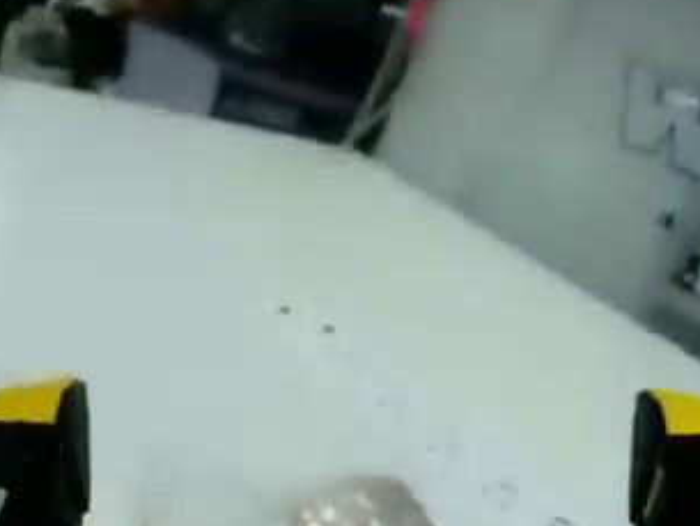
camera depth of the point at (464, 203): 8 feet
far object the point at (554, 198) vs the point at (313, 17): the point at (313, 17)
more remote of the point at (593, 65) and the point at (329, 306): the point at (593, 65)
